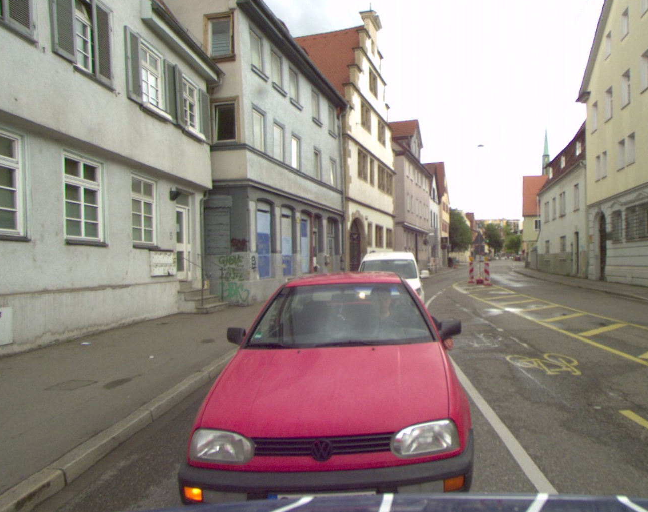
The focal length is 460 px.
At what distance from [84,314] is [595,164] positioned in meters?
25.4

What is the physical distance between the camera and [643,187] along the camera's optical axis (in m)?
18.0

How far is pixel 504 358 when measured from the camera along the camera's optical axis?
22.9 ft

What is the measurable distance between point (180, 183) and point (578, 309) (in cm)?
1198

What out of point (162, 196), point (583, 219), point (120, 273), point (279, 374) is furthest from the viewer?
point (583, 219)

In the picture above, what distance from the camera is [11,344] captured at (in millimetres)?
7535

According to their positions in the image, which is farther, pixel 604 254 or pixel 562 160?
pixel 562 160

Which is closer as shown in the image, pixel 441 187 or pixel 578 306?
pixel 578 306

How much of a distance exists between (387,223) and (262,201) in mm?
17502

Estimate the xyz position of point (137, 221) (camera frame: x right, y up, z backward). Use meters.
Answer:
(-4.16, 0.79, -11.31)

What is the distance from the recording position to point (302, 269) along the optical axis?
1875 centimetres

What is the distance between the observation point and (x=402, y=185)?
37.0 m

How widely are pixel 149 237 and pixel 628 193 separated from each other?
66.3 ft

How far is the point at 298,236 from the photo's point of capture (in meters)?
18.4

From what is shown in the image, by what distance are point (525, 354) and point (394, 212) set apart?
89.9 feet

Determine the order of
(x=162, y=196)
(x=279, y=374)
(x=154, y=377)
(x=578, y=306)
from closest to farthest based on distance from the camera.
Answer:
(x=279, y=374) → (x=154, y=377) → (x=162, y=196) → (x=578, y=306)

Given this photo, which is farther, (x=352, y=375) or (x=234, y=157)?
(x=234, y=157)

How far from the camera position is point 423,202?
43.7m

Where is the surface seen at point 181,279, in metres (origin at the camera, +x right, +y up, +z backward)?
(-3.83, -0.67, -13.45)

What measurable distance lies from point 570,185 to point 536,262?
56.5 ft

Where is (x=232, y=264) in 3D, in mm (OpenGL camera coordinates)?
(-2706, -283, -14859)

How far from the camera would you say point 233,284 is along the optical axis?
14.8m

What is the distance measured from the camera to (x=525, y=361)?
267 inches
